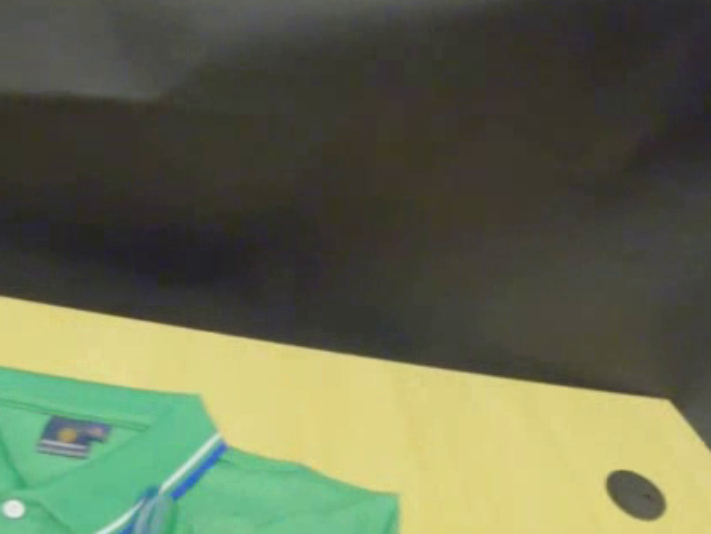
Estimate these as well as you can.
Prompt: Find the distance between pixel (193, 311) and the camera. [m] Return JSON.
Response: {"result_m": 0.423}

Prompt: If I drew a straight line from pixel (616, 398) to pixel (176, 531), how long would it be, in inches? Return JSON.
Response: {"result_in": 15.7}

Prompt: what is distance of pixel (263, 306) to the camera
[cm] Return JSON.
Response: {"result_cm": 42.3}

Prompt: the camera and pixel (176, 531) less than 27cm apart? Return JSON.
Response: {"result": true}

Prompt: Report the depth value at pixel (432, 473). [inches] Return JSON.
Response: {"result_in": 11.8}

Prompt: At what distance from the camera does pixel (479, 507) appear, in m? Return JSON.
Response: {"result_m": 0.279}

